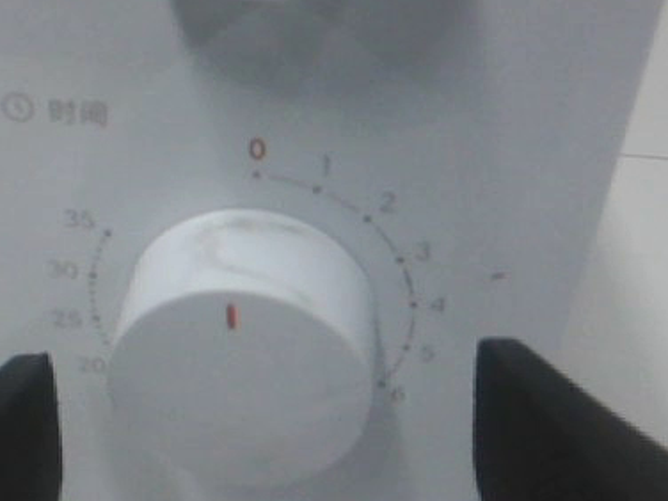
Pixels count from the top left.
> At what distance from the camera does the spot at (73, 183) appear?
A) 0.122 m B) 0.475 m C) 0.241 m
A
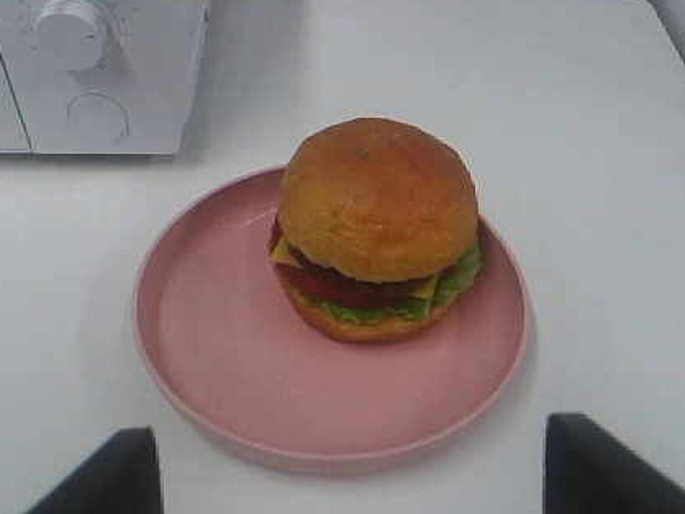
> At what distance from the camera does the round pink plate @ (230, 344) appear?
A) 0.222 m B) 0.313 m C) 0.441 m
C
